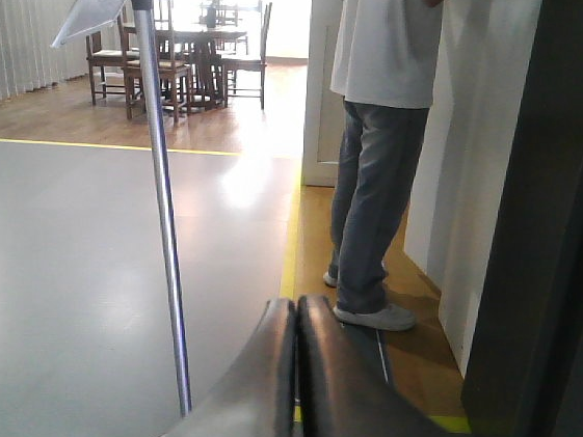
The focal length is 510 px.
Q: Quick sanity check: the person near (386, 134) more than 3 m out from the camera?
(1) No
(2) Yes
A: 1
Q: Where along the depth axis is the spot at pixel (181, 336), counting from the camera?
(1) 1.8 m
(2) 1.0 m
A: 2
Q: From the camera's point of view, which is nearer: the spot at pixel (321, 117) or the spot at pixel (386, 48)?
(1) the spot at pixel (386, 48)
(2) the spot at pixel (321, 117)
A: 1
